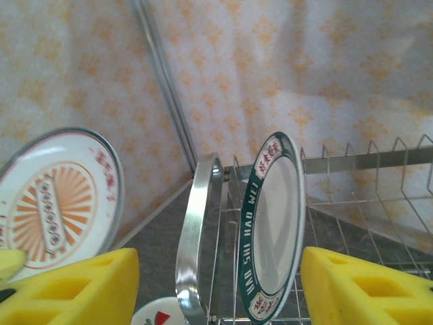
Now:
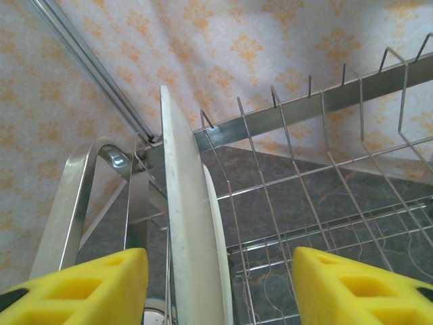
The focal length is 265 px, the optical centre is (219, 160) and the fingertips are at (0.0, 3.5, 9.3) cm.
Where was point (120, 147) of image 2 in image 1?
[220, 161]
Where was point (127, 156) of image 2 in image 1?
[221, 168]
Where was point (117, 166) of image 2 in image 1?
[214, 173]
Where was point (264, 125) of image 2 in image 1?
[313, 169]
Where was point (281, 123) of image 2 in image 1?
[325, 170]
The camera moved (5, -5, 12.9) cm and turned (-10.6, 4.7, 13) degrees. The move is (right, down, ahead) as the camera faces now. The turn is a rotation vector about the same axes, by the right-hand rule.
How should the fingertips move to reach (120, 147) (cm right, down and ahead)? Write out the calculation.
Match in image 1: (220, 161)
Lens distortion: small
Corrected for the turn = (220, 161) rotated by (10.6, -4.7, -13) degrees = (193, 114)
Shift in x = 193 - 120 = 73 px
Pixels from centre = 193 - 219 = -26 px
Depth = (focal length · move right - pixels from centre · move ahead) / shift = (265 · 5 - (-26) · 12.9) / 73 = (1325 - (-335.4)) / 73 = 1660.4 / 73 = 22.7 cm
Right of the camera = (x - centre x) · depth / focal length = (120 - 219) · 22.7 / 265 = -8.5 cm
Down from the camera = (y - centre y) · depth / focal length = (147 - 160) · 22.7 / 265 = -1.1 cm
Offset = (right, down, depth) - fingertips = (-8.5, -1.1, 22.7) - (0.0, 3.5, 9.3) = (-8.5, -4.6, 13.4) cm
Would the fingertips close on that exact spot? no
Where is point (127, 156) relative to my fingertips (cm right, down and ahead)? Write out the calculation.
Match in image 1: (221, 168)
Lens distortion: small
Corrected for the turn = (221, 168) rotated by (10.6, -4.7, -13) degrees = (195, 121)
Shift in x = 195 - 127 = 68 px
Pixels from centre = 195 - 219 = -24 px
Depth = (focal length · move right - pixels from centre · move ahead) / shift = (265 · 5 - (-24) · 12.9) / 68 = (1325 - (-309.6)) / 68 = 1634.6 / 68 = 24.0 cm
Right of the camera = (x - centre x) · depth / focal length = (127 - 219) · 24.0 / 265 = -8.3 cm
Down from the camera = (y - centre y) · depth / focal length = (156 - 160) · 24.0 / 265 = -0.4 cm
Offset = (right, down, depth) - fingertips = (-8.3, -0.4, 24.0) - (0.0, 3.5, 9.3) = (-8.3, -3.9, 14.7) cm
Would the fingertips close on that exact spot? no
